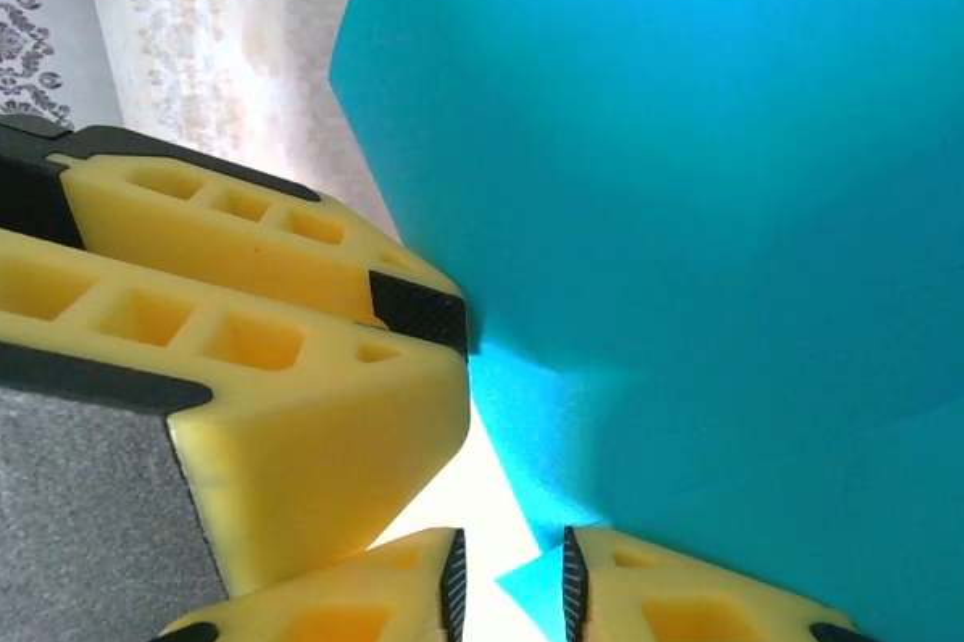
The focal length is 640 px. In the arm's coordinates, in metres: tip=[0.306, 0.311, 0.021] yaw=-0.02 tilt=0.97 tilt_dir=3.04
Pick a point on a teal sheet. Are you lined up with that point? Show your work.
Teal sheet: at (711, 165)
Going straight down, the gripper lands at: (580, 525)
Error right in the image ≈ 0.018 m
Error up in the image ≈ 0.058 m
Image right, in the arm's axes = (cos(yaw), sin(yaw)) = (cos(-0.02), sin(-0.02)) = (1.000, -0.020)
Image up, in the arm's axes = (-sin(yaw), cos(yaw)) = (0.020, 1.000)
Move = error right * image right + error up * image up = 0.018 * (1.000, -0.020) + 0.058 * (0.020, 1.000) = (0.019, 0.058) m
Goal = tip + move = (0.306, 0.311) + (0.019, 0.058) = (0.325, 0.369) m
Distance to move = sqrt(0.019^2 + 0.058^2) = 0.061 m
Lined up (within 0.02 m)? 0.061 >= 0.02, so no
